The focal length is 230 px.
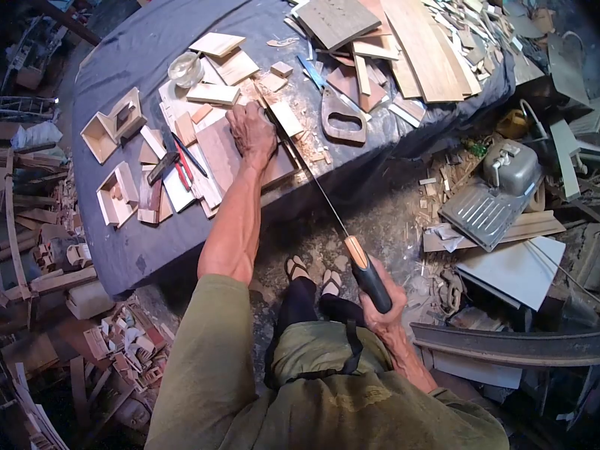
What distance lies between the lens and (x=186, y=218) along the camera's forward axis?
0.491 metres

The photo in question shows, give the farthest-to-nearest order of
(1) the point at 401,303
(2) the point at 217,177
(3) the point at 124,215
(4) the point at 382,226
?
(4) the point at 382,226, (3) the point at 124,215, (2) the point at 217,177, (1) the point at 401,303

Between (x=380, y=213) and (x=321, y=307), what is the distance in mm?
622

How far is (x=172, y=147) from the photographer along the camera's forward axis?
444 millimetres

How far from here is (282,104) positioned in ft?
1.459

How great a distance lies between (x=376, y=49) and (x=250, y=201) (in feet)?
1.585

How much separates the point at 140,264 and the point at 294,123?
527 mm

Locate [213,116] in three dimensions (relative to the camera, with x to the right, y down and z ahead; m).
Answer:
(-0.199, -0.251, 0.461)

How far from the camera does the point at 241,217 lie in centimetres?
30.8

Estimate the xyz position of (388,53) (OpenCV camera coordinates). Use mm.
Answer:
(223, -426, 422)

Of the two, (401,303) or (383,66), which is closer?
(401,303)

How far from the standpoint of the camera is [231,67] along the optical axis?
45.9cm

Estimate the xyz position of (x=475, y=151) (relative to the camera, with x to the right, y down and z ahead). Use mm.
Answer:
(1186, -490, 1160)

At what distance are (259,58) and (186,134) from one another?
0.280 metres

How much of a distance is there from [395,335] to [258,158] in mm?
388

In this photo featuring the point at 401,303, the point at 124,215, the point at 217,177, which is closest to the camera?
the point at 401,303

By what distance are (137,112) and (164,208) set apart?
287 mm

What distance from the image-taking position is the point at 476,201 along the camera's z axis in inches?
42.24

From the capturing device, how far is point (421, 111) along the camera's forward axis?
47.6 cm

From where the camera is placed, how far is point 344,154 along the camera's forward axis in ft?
1.594

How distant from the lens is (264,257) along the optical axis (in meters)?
1.316

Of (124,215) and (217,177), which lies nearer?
(217,177)
